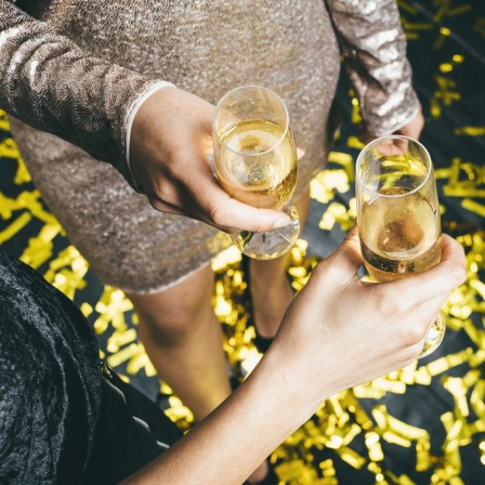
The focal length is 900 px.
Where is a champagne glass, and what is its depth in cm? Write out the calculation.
Pixel: (398, 215)
Endpoints: (385, 138), (422, 356)
Size in pixels = √((422 - 385)² + (356 - 138)²) = 221 px
Actual size ≈ 13.7 cm
Depth = focal length · actual size / size in pixels = 900 · 13.7 / 221 = 55.8 cm
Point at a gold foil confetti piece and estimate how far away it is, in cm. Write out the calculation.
Pixel: (398, 425)
Endpoints: (372, 413), (428, 441)
Size in pixels = √((428 - 372)² + (441 - 413)²) = 63 px
Actual size ≈ 6.2 cm
Depth = focal length · actual size / size in pixels = 900 · 6.2 / 63 = 88.6 cm
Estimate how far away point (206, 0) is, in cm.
60.9
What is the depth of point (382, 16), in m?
0.689
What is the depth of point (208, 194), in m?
0.531
